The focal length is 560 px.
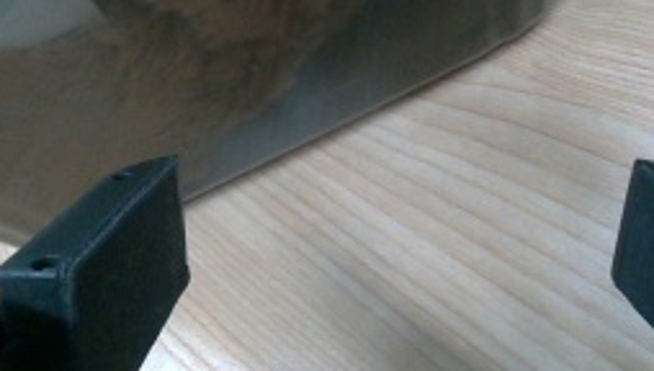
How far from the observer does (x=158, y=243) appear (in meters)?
0.087

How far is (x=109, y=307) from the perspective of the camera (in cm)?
7.3

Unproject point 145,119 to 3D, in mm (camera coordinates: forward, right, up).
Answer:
(131, -42, 15)

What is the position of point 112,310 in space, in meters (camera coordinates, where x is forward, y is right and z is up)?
(0.074, -0.028, -0.016)

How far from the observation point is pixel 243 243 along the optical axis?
0.167 m

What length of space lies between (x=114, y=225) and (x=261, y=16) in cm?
7.0

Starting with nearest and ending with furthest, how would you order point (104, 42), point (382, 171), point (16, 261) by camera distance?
point (16, 261), point (104, 42), point (382, 171)

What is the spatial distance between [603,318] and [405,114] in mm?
79

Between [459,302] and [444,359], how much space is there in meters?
0.014

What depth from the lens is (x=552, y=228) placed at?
13.7 centimetres

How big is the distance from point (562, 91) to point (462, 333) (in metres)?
0.074

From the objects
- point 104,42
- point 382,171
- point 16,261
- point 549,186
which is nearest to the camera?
point 16,261

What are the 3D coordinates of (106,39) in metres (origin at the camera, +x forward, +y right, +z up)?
(0.118, -0.046, 0.031)

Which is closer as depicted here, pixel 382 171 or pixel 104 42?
pixel 104 42

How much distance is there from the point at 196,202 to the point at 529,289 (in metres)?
0.104

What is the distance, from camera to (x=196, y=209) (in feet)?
0.591

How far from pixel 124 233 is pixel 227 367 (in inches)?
3.25

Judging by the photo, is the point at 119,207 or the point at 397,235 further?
the point at 397,235

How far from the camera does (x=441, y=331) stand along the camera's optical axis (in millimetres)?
134

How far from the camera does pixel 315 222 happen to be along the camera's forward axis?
0.162 meters

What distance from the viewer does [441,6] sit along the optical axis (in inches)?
5.73

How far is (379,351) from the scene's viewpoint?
137 mm
